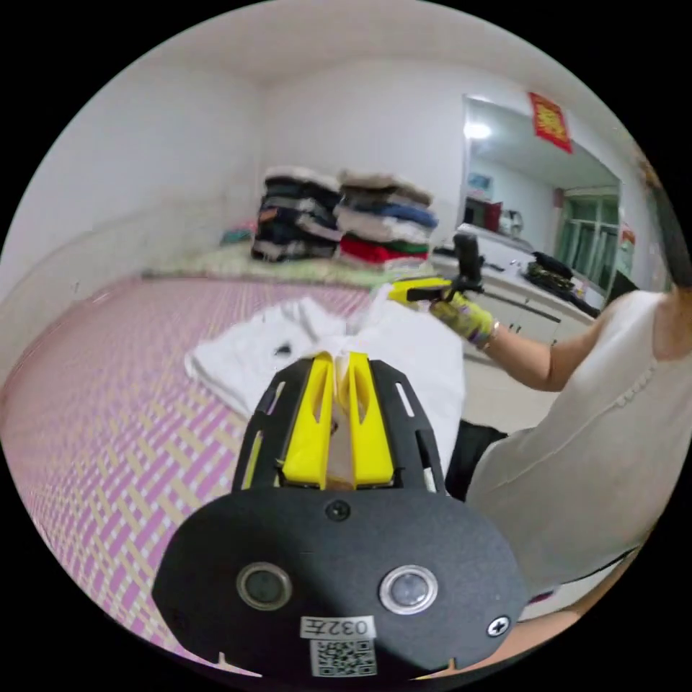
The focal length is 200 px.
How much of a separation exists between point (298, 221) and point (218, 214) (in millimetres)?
1260

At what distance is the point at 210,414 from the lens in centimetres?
23.3

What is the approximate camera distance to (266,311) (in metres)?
0.47

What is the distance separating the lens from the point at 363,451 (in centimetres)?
6.9

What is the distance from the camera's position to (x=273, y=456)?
0.06m

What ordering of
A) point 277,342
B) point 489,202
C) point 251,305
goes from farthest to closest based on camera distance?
point 489,202
point 251,305
point 277,342

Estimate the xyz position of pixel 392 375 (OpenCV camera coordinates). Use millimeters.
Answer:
(23, 11, 102)

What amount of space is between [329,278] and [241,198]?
1.70 meters

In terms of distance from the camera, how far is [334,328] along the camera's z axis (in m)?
0.39

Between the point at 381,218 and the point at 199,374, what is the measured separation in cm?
65.5

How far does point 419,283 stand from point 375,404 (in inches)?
10.81

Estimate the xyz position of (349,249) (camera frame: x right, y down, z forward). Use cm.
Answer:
(0.6, -38.9, 70.8)

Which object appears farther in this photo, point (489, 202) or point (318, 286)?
point (489, 202)

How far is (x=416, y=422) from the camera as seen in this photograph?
0.256 feet

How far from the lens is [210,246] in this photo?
1377 mm

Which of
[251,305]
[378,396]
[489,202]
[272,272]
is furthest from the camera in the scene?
[489,202]

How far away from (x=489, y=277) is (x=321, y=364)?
1484 millimetres

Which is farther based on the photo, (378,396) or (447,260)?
(447,260)

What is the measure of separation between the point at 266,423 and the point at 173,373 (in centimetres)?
36.1

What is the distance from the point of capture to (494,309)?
3.926ft

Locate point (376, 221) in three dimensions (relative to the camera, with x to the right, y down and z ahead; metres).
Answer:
(0.095, -0.431, 0.582)

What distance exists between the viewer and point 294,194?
678 millimetres

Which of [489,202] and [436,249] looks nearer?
[436,249]
